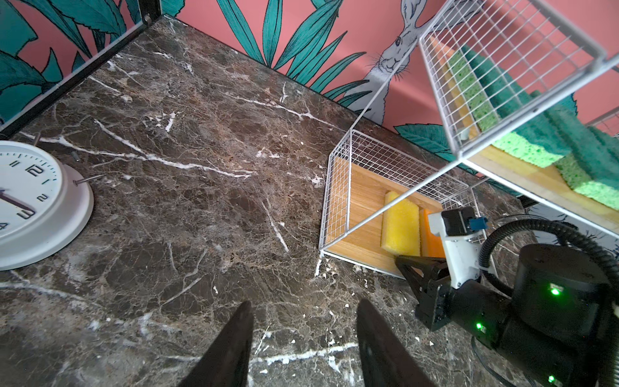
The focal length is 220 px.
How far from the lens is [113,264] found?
0.247m

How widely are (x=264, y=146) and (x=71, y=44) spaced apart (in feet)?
1.147

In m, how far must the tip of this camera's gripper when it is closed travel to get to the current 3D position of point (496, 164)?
0.181

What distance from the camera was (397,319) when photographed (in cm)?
35.2

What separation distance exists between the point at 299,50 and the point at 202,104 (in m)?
0.266

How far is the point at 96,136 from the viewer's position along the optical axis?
302mm

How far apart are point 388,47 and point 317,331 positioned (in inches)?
21.15

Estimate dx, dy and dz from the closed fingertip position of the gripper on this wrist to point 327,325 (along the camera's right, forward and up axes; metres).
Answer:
(0.035, 0.211, -0.131)

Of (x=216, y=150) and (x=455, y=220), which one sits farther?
(x=216, y=150)

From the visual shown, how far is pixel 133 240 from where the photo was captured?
266 millimetres

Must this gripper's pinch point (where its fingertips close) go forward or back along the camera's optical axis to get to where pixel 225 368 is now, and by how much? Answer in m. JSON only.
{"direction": "back", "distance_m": 0.030}

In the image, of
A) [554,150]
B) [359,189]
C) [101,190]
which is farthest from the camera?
[359,189]

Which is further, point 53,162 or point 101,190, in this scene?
point 101,190

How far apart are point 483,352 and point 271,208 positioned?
444 millimetres

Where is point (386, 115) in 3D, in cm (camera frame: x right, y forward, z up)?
(23.4, 61.2, 18.7)

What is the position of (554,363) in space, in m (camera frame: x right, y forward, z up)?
(0.224, 0.194, -0.147)

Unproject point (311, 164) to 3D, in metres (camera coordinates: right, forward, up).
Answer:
(0.016, 0.432, 0.042)

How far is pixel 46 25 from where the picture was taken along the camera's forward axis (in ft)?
1.030

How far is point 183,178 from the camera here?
322 millimetres

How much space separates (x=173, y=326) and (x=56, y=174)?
19.2 cm

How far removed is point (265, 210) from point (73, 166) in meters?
0.251

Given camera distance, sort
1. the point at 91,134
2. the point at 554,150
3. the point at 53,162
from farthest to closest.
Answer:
the point at 91,134, the point at 53,162, the point at 554,150

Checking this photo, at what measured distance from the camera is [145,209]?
286 millimetres

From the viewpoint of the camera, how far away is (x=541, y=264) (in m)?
0.193

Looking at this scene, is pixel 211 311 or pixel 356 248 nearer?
pixel 211 311

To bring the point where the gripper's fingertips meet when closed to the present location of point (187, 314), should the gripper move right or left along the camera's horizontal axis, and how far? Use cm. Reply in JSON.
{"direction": "left", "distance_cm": 13.3}

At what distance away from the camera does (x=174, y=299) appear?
25.4cm
